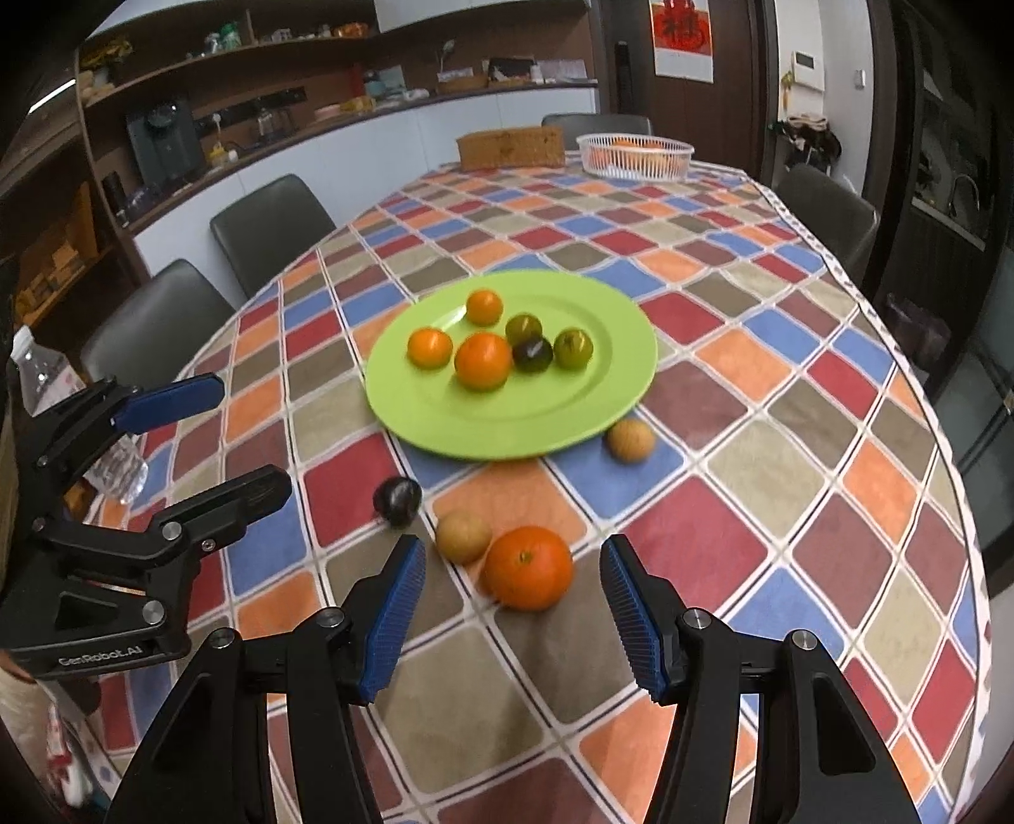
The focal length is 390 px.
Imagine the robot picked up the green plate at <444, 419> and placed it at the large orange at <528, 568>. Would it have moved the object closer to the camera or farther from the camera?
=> Closer.
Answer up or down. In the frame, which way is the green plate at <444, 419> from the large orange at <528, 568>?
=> Up.
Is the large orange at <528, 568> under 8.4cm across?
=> Yes.
